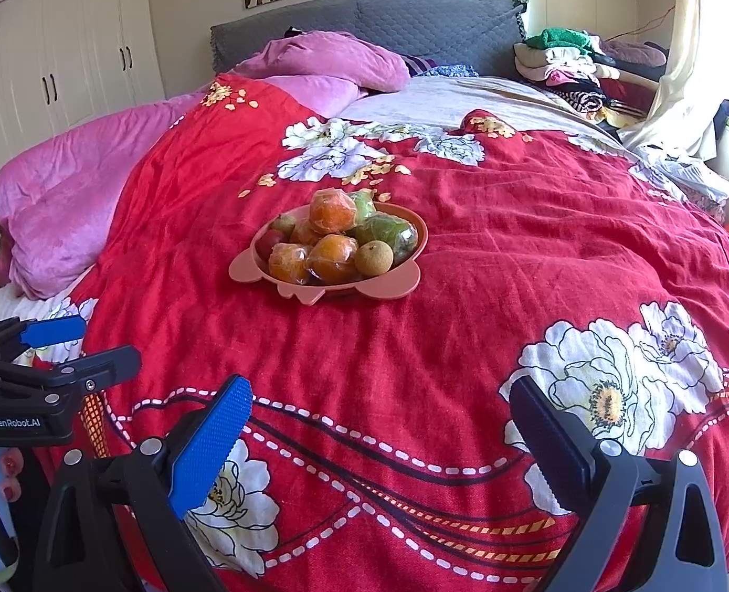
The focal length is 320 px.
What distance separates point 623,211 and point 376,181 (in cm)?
29.3

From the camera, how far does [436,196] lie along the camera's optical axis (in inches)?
12.44

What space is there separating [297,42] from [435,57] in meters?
1.202

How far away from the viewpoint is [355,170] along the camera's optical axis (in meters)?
0.390

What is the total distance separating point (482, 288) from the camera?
20.8 centimetres

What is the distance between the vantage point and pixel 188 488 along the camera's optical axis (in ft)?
0.211

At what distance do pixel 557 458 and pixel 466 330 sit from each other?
12.7 centimetres

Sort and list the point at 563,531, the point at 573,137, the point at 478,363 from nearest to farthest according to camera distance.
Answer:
the point at 563,531
the point at 478,363
the point at 573,137

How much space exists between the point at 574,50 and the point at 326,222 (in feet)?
5.939

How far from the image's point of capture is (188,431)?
0.248ft

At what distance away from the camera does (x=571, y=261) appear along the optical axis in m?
0.218

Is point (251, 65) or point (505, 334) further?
point (251, 65)

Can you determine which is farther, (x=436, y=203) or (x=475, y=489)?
(x=436, y=203)

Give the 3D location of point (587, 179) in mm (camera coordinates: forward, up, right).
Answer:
(353, 164, 313)

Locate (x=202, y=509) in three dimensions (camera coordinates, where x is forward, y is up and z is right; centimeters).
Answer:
(13.2, -11.7, -9.1)

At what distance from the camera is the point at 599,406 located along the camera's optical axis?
0.430 feet

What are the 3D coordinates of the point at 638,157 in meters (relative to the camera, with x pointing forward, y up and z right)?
(0.366, 0.239, 0.473)

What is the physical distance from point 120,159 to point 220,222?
0.263m

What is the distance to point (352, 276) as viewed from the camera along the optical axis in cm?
23.3

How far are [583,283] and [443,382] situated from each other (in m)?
0.129

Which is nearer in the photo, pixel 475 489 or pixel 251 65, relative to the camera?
pixel 475 489

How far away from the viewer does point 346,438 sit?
159 millimetres

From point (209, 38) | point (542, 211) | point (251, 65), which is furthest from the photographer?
point (209, 38)
